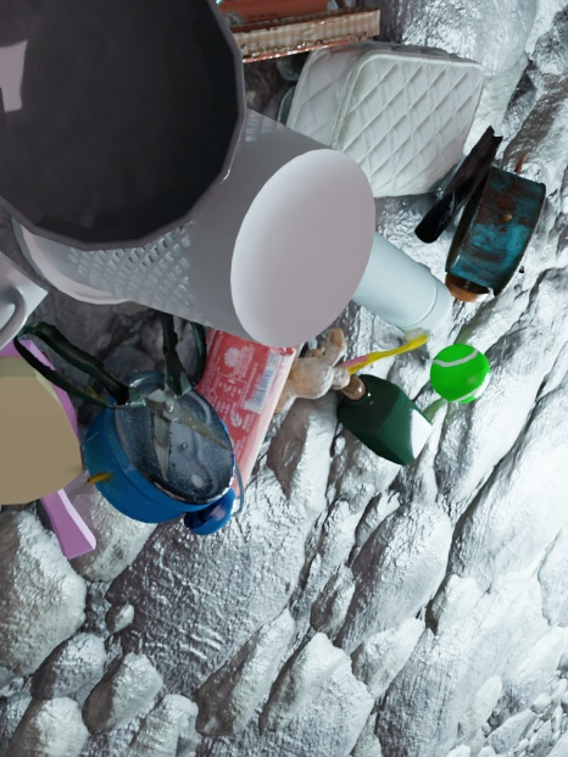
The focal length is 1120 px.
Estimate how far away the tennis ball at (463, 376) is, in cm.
122.8
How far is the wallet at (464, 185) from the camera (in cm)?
107.9
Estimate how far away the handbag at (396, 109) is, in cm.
97.4
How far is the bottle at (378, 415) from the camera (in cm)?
115.0
